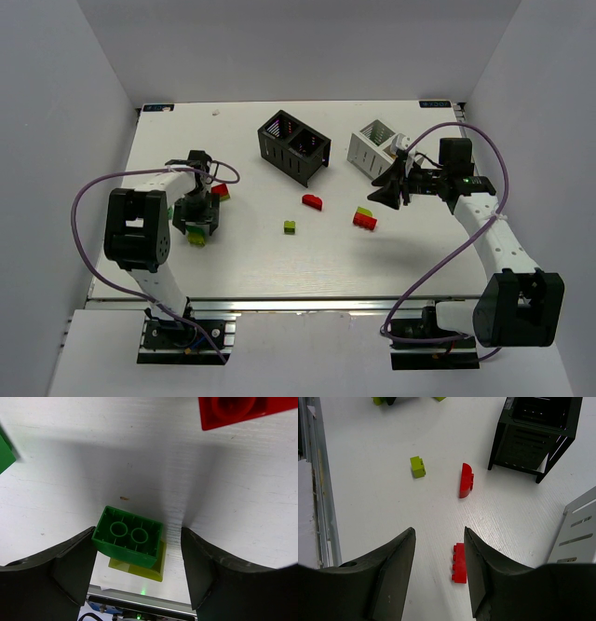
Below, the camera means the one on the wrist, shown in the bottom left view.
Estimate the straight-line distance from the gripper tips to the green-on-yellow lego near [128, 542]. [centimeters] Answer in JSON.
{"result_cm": 1.7}

